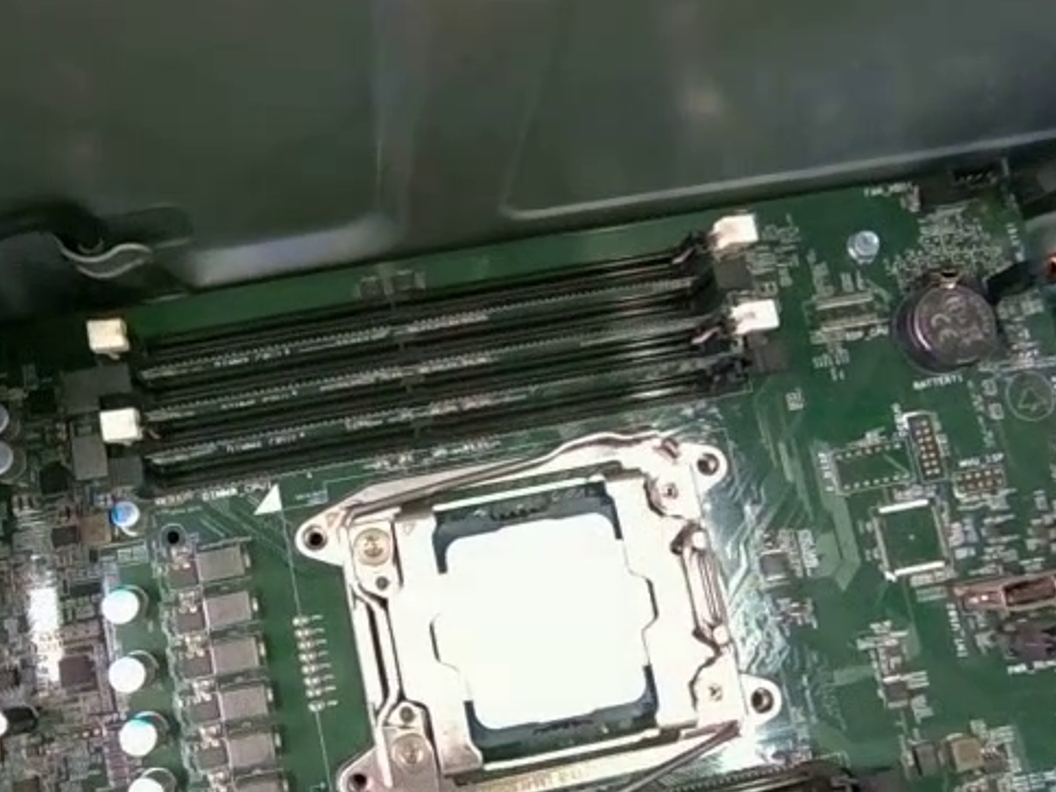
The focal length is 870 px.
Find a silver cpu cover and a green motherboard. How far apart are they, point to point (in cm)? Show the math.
Silver cpu cover: pixel (533, 596), depth: about 19.2 cm
Green motherboard: pixel (44, 500), depth: about 19.8 cm
Difference in the image plane: about 11.3 cm
Depth difference = 19.8 - 19.2 = 0.6 cm
Distance = sqrt(difference in the image plane^2 + depth difference^2) = sqrt(11.3^2 + 0.6^2) = 11.3 cm
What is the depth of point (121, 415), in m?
0.18
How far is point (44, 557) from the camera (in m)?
0.20
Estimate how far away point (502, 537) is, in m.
0.19
